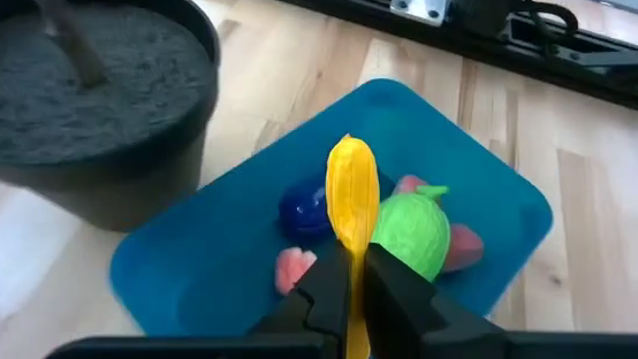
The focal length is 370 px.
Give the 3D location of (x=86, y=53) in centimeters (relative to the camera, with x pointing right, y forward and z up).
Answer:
(-10.3, 16.6, 5.6)

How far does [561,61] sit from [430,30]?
0.409 ft

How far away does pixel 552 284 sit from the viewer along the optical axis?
0.251 meters

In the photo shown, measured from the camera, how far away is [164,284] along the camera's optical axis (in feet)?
0.687

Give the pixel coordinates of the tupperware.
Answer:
[490,190]

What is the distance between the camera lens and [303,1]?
37.4 centimetres

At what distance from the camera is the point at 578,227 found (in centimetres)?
27.9

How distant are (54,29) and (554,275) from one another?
31.7cm

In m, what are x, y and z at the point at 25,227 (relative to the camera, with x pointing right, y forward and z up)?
(-0.191, 0.240, -0.031)

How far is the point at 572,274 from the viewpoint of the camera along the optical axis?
25.7 cm

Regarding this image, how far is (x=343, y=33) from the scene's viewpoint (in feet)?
1.203

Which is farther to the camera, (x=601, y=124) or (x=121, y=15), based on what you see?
(x=601, y=124)

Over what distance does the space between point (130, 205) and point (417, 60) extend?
11.22 inches

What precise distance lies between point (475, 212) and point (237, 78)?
212 mm

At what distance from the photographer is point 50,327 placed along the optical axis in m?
0.210

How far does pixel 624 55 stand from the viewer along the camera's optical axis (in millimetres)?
347

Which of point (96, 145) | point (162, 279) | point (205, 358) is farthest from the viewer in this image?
point (162, 279)

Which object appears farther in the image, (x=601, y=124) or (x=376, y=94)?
(x=601, y=124)
